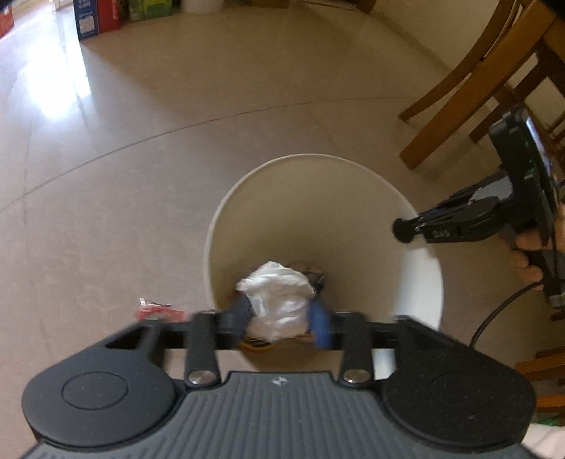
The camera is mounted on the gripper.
Depth of the point at (244, 95) from the viewer?
1) 121.3 cm
2) 63.9 cm
Answer: 2
Tell me the distance from the viewpoint to the point at (432, 338).
1) 7.9 cm
2) 4.8 cm
Answer: 1
how far the point at (347, 151) from the point at (432, 338)
1) 63.7 cm
2) 552.6 cm
3) 268.9 cm
4) 130.9 cm
Answer: 1
